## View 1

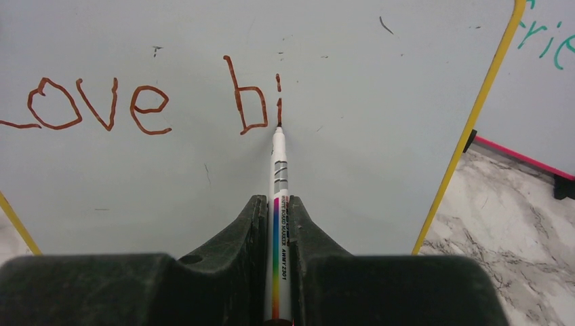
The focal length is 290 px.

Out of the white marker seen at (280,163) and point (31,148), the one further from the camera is point (31,148).
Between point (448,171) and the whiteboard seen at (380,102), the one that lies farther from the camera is point (448,171).
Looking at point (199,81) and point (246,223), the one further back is point (199,81).
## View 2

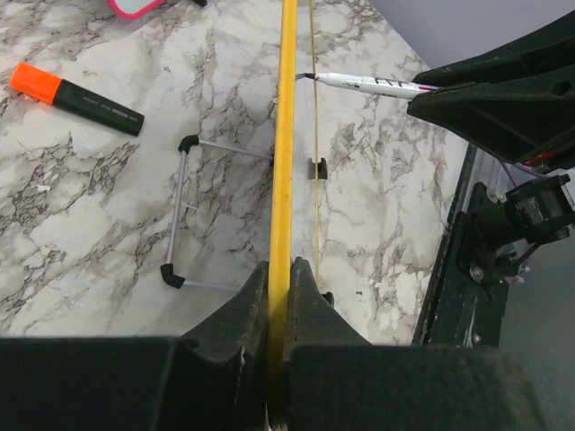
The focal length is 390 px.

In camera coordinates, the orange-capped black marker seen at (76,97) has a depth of 34 cm.
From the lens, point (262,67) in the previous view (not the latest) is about 18 cm away.
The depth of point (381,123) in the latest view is 59 cm.
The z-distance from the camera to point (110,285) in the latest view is 32 cm.
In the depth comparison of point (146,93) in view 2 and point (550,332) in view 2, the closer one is point (146,93) in view 2.
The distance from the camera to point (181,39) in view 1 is 16 cm.
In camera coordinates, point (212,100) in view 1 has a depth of 19 cm.
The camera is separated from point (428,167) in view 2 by 62 cm.
